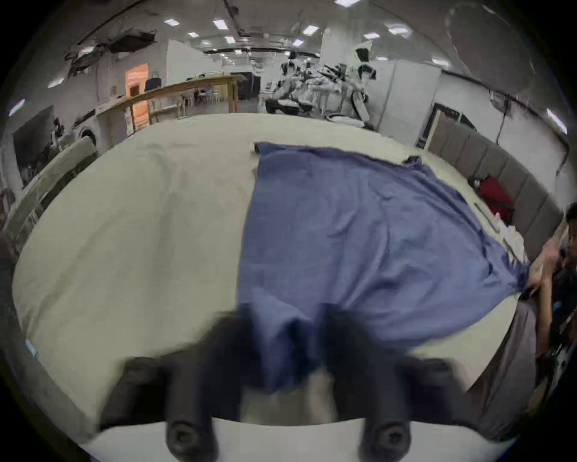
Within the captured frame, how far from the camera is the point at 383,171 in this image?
0.316m

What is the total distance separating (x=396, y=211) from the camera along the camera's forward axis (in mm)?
235

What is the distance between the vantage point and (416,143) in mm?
2013

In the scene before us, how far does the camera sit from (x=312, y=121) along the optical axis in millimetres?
711

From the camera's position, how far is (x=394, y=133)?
93.04 inches

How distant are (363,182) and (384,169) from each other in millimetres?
107

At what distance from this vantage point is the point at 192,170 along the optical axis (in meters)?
0.264

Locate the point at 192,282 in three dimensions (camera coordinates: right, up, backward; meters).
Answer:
(-0.086, -0.045, -0.133)

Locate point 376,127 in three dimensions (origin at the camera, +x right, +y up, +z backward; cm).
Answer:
(176.3, 211.6, -275.0)

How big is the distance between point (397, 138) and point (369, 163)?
3.068m

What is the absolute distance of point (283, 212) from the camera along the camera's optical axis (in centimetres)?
19.9

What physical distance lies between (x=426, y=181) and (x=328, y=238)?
363 millimetres

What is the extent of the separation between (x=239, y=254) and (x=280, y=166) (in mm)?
170

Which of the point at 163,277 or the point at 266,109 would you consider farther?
the point at 266,109

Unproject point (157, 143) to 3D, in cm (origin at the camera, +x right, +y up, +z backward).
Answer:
(-42.3, 28.6, -39.8)

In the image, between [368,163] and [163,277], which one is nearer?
[163,277]

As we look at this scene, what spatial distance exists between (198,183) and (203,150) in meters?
0.161

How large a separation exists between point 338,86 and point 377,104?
0.924 meters

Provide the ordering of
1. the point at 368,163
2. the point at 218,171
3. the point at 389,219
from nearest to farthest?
the point at 389,219
the point at 218,171
the point at 368,163

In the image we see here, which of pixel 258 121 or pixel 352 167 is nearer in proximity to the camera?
pixel 352 167

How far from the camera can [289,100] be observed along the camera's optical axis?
288.2 cm

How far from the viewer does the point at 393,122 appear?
2.303 metres

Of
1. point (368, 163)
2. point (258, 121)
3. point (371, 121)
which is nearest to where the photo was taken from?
point (368, 163)
